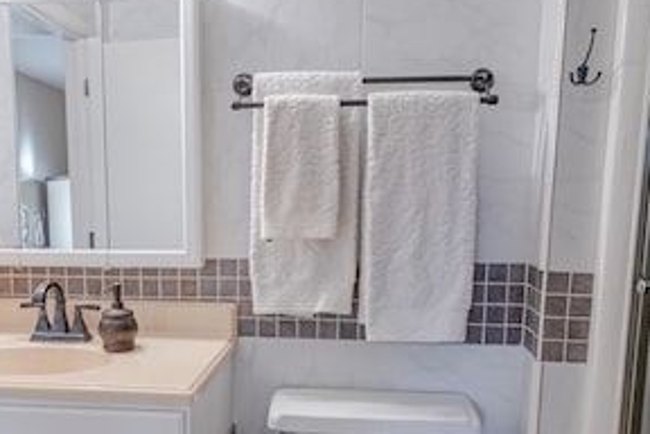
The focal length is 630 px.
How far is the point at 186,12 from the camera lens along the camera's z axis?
64.3 inches

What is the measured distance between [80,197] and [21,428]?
699mm

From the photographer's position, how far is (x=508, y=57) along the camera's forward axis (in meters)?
1.65

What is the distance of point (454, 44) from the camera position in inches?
65.1

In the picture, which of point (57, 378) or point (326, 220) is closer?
point (57, 378)

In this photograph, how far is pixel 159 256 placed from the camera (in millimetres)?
1654

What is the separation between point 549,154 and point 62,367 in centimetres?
129

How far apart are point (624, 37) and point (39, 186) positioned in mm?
1447

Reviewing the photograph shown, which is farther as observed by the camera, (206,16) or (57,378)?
(206,16)

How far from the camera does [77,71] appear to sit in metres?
1.66

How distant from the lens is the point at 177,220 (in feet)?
5.44

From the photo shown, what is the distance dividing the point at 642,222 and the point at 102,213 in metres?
1.31

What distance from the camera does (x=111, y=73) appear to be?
1656mm

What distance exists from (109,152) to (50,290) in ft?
1.33

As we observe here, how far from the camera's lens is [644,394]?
1461 millimetres

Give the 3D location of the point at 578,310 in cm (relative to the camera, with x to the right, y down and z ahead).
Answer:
(57, 22, 148)

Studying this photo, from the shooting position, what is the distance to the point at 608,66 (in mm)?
1492

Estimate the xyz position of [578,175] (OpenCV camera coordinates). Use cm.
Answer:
(56, -8, 150)

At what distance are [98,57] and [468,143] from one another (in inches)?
38.0

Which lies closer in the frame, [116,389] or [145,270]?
[116,389]

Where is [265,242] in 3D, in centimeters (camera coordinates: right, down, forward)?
(-16, 7, 159)
